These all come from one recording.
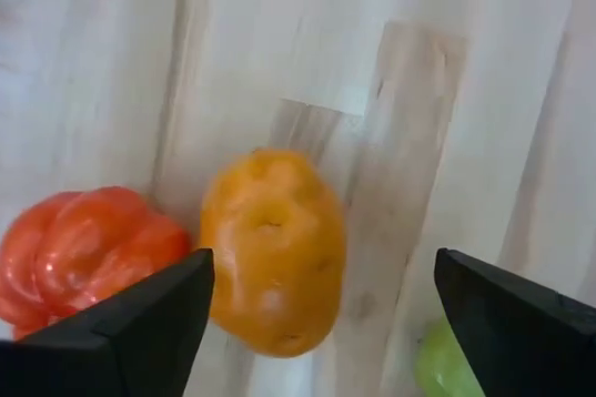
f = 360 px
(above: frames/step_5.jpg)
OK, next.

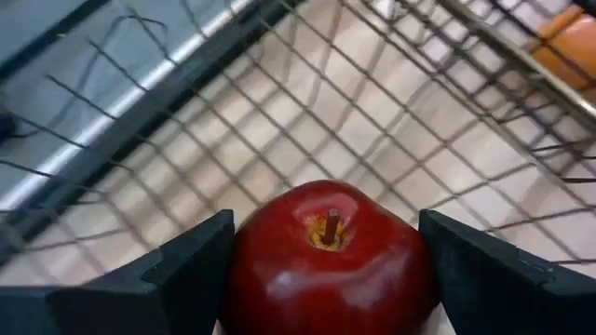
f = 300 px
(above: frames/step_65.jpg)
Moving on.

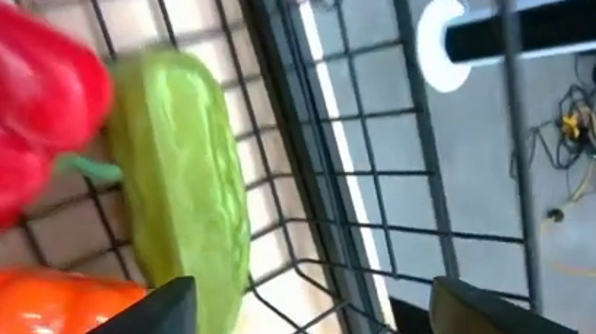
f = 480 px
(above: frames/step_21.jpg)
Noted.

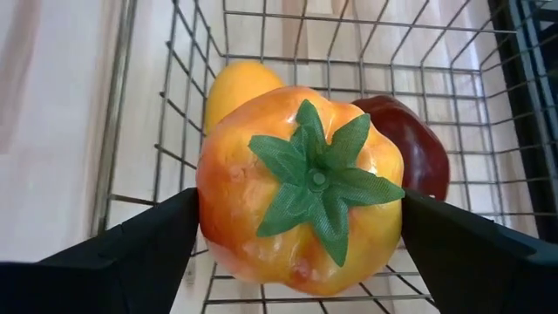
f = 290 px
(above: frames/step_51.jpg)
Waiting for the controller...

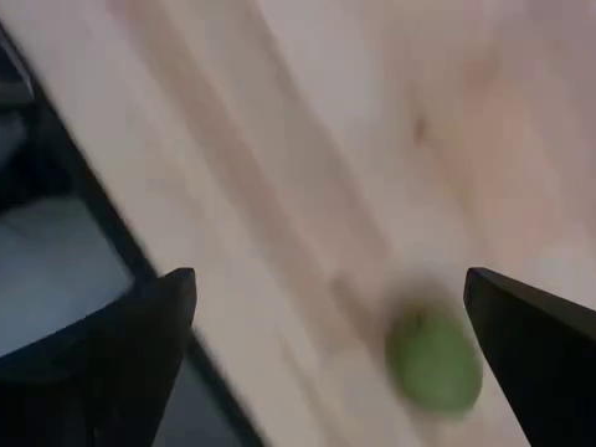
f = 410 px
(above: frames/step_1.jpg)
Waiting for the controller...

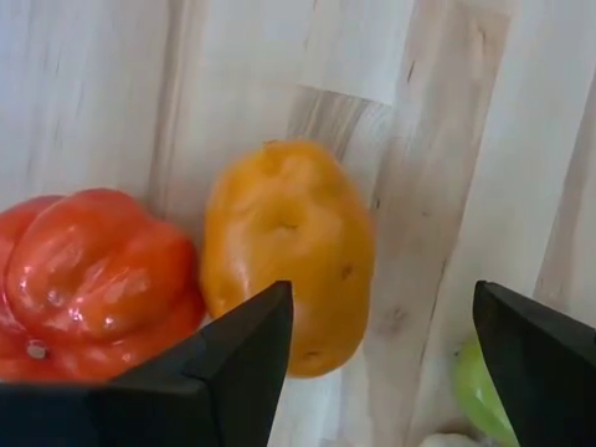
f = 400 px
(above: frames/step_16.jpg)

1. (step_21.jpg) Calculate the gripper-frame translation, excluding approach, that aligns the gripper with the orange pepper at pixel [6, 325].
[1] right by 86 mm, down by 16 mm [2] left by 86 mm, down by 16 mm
[2]
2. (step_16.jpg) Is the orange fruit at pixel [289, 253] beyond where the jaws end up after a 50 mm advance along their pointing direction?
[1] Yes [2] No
[2]
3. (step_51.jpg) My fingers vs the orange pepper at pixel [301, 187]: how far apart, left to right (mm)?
left by 4 mm
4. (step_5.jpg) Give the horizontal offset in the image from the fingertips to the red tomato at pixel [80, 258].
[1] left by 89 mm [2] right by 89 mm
[1]
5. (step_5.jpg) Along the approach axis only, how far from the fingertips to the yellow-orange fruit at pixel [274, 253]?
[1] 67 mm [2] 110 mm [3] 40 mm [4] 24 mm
[4]
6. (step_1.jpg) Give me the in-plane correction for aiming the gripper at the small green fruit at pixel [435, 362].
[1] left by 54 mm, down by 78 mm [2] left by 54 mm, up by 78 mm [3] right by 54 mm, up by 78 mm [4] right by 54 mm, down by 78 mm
[4]
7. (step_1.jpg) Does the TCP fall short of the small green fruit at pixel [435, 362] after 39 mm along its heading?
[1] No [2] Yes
[2]
